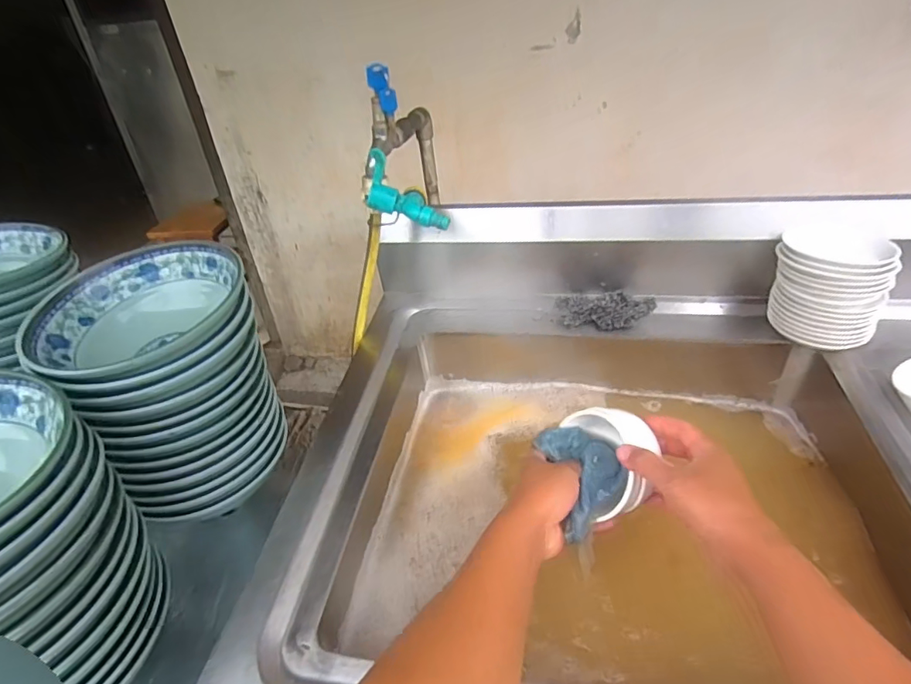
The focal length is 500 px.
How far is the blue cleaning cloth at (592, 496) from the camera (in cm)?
51.9
